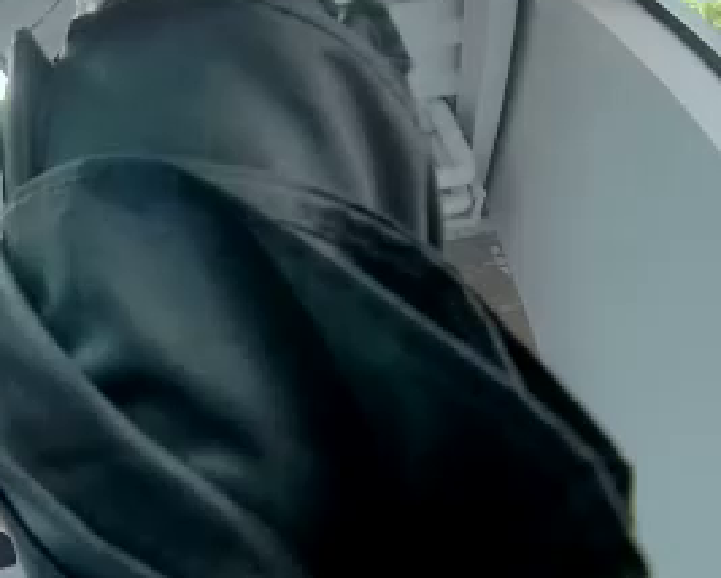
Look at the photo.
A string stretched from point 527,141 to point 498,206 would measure 43.7 cm.
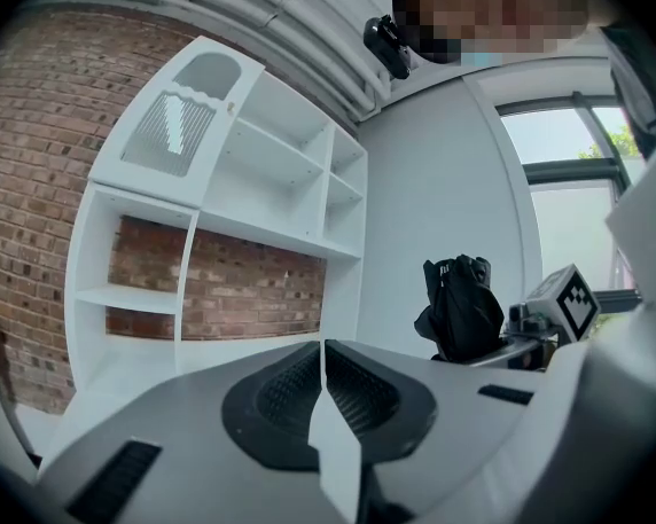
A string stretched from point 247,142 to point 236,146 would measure 5.3 cm.
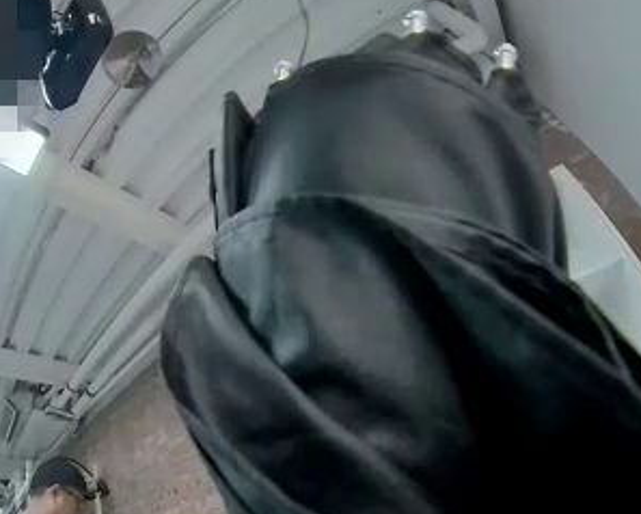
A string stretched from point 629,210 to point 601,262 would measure 53.0 cm.
